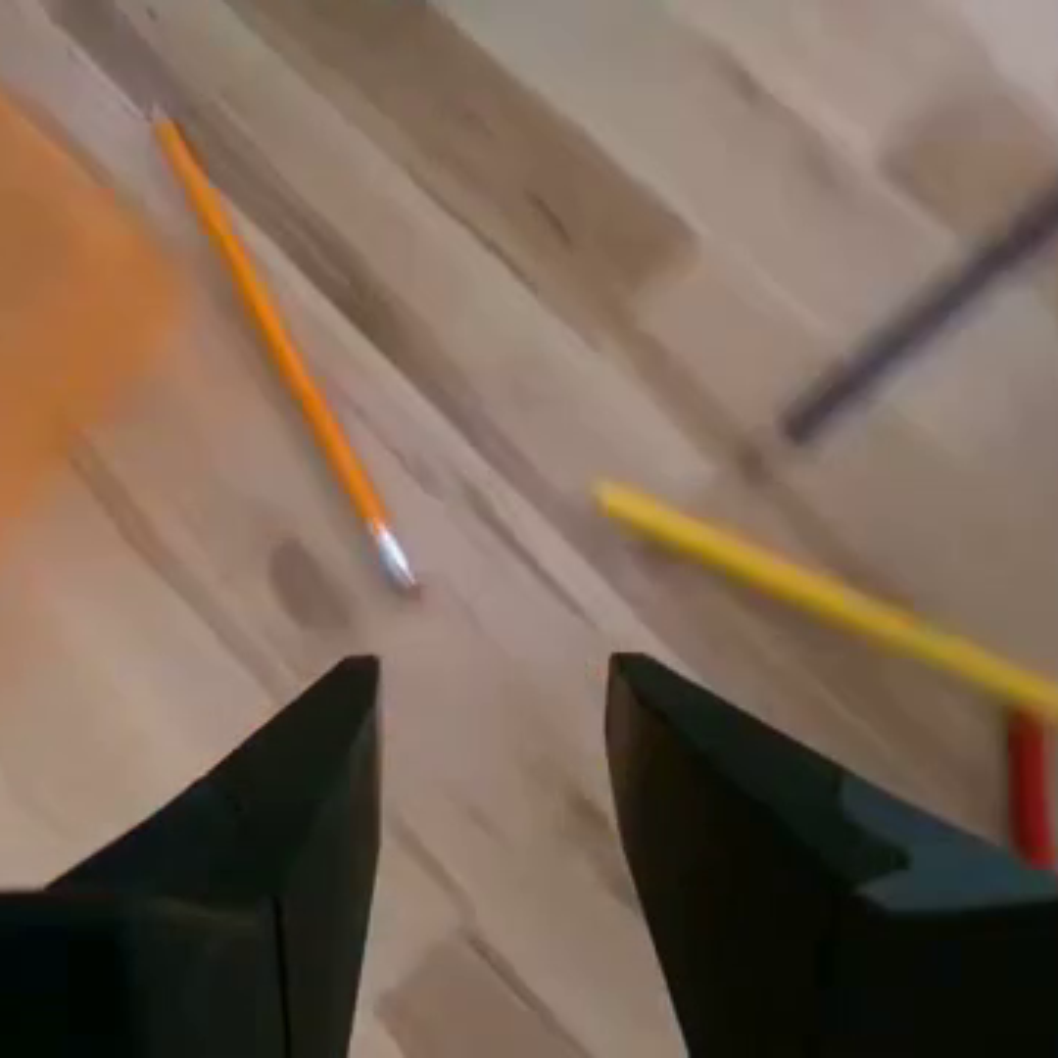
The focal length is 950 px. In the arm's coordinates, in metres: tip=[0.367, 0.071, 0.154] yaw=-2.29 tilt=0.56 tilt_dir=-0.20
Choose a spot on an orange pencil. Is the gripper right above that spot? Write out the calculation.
Orange pencil: at (280, 351)
Where the gripper would land: (630, 668)
Error right in the image ≈ -0.102 m
Error up in the image ≈ 0.097 m
Image right, in the arm's axes = (cos(yaw), sin(yaw)) = (cos(-2.29), sin(-2.29)) = (-0.659, -0.752)
Image up, in the arm's axes = (-sin(yaw), cos(yaw)) = (0.752, -0.659)
Move = error right * image right + error up * image up = -0.102 * (-0.659, -0.752) + 0.097 * (0.752, -0.659) = (0.140, 0.013) m
Target = tip + move = (0.367, 0.071) + (0.140, 0.013) = (0.507, 0.084) m
Length of the move = sqrt(0.140^2 + 0.013^2) = 0.141 m
Lined up (within 0.02 m)? 0.141 >= 0.02, so no
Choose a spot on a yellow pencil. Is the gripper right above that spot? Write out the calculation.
Yellow pencil: at (900, 636)
Where the gripper would land: (630, 668)
Error right in the image ≈ 0.069 m
Error up in the image ≈ 0.008 m
Image right, in the arm's axes = (cos(yaw), sin(yaw)) = (cos(-2.29), sin(-2.29)) = (-0.659, -0.752)
Image up, in the arm's axes = (-sin(yaw), cos(yaw)) = (0.752, -0.659)
Move = error right * image right + error up * image up = 0.069 * (-0.659, -0.752) + 0.008 * (0.752, -0.659) = (-0.039, -0.057) m
Target = tip + move = (0.367, 0.071) + (-0.039, -0.057) = (0.328, 0.014) m
Length of the move = sqrt((-0.039)^2 + (-0.057)^2) = 0.069 m
Lined up (within 0.02 m)? 0.069 >= 0.02, so no
